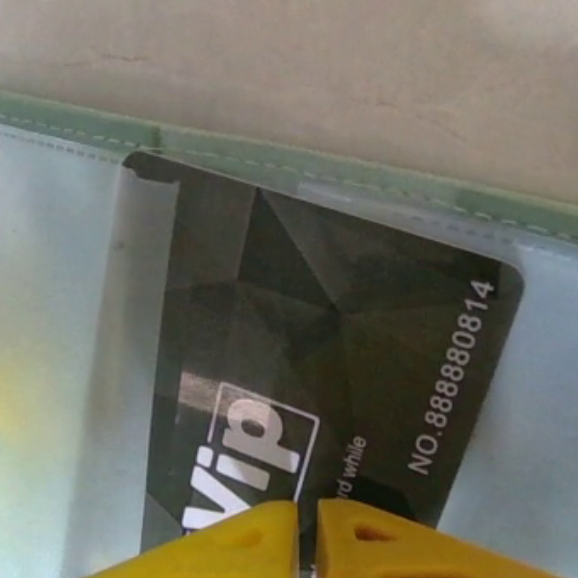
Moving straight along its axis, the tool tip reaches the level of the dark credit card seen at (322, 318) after 10 millimetres.
